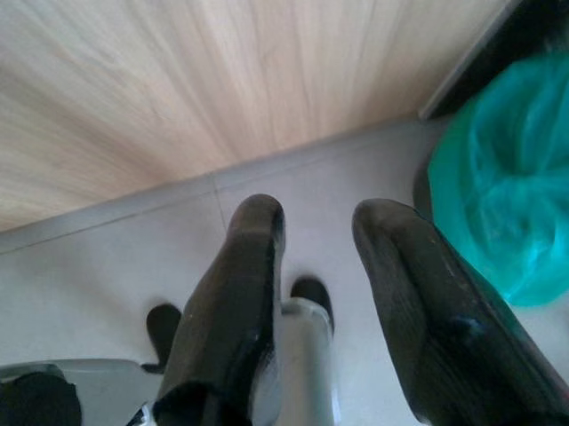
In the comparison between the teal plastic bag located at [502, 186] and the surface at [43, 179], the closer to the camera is the teal plastic bag located at [502, 186].
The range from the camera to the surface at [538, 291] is 384 mm.
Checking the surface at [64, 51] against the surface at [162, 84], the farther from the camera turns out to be the surface at [162, 84].
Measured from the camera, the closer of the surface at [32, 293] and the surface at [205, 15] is the surface at [205, 15].
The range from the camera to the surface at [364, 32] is 356 mm.
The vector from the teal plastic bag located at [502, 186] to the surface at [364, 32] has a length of 216 mm.
